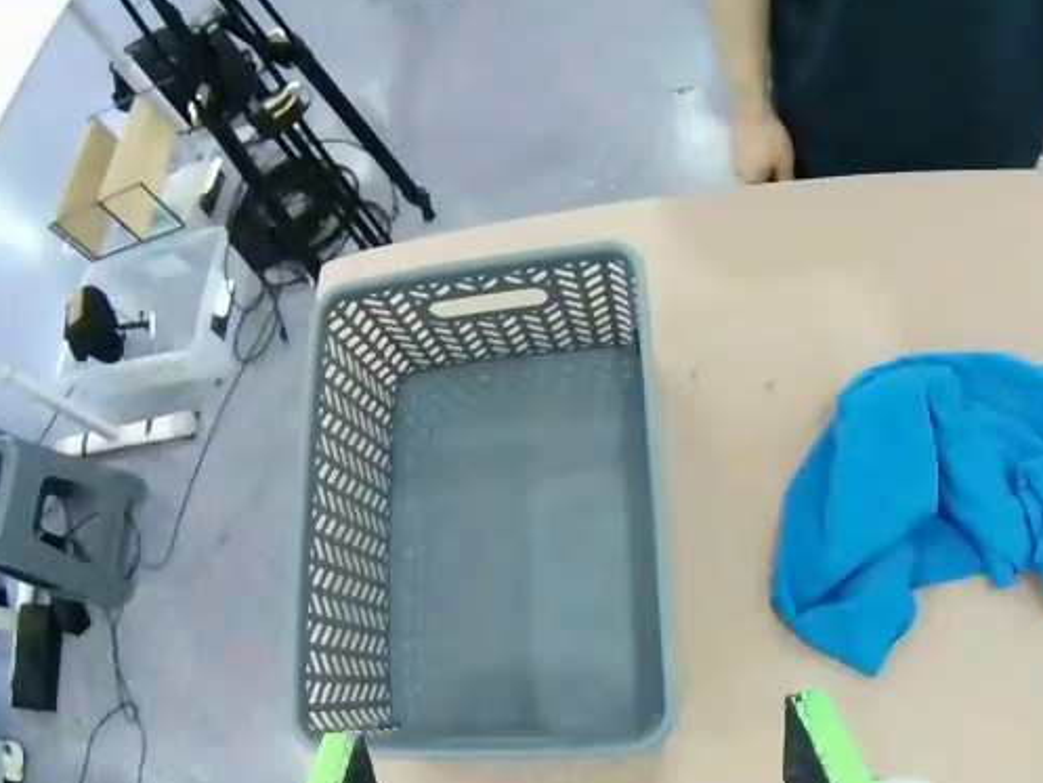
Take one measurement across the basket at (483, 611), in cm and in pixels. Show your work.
True size ≈ 24.1 cm
Edges: (304, 517), (656, 496)
Size in pixels = √((656 − 304)² + (517 − 496)²) = 353 px
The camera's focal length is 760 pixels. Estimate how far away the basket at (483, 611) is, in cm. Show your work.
Distance = focal length × true size ÷ size in pixels = 760 × 24.1 ÷ 353 = 51.9 cm
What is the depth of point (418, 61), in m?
1.890
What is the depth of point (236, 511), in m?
1.595
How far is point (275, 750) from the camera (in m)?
1.438
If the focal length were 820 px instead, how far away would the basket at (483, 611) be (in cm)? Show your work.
Distance = focal length × true size ÷ size in pixels = 820 × 24.1 ÷ 353 = 56.0 cm
